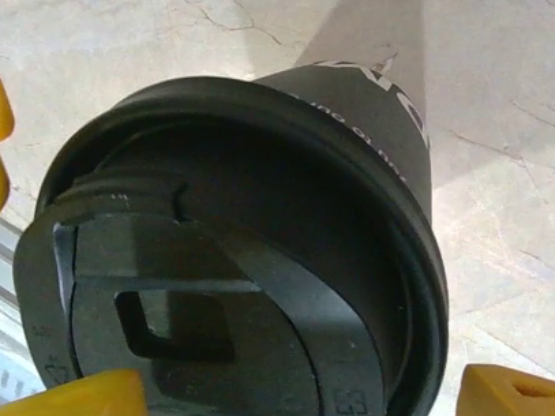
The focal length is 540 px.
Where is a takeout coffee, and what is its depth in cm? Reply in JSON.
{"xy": [236, 318], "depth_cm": 8.2}
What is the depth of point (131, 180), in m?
0.078
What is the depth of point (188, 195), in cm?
7.6
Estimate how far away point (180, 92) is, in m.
0.089
